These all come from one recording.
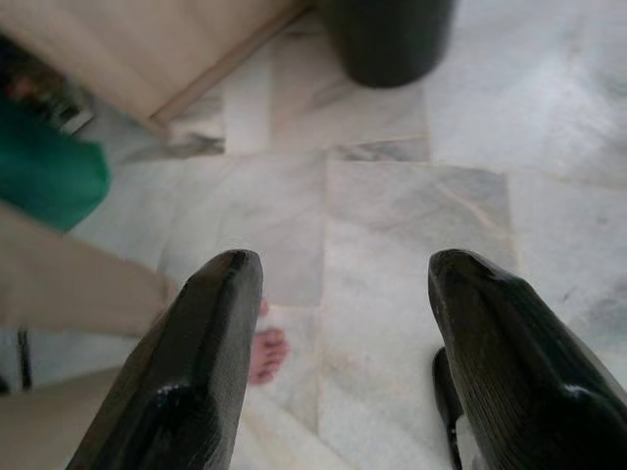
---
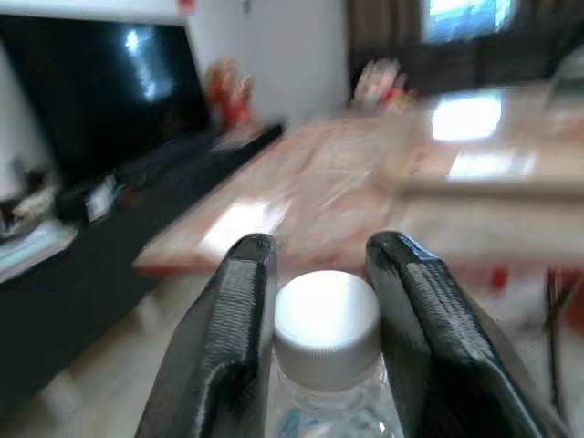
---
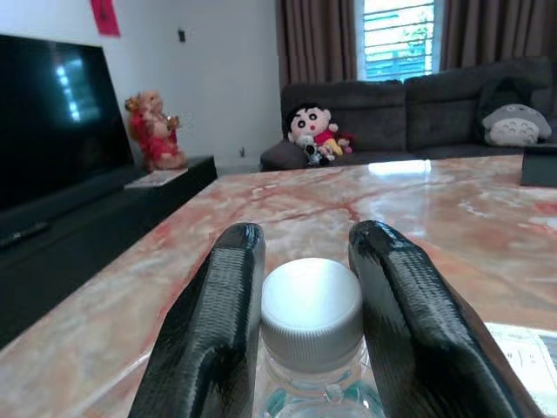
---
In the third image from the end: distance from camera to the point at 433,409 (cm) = 64
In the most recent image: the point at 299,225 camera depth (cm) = 56
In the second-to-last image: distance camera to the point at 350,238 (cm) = 41
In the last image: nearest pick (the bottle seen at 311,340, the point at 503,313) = bottle seen at 311,340
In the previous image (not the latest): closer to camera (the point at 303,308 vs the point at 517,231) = point at 303,308
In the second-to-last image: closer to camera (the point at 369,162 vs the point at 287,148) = point at 369,162
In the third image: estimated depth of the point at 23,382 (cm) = 31
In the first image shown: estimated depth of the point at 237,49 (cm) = 87
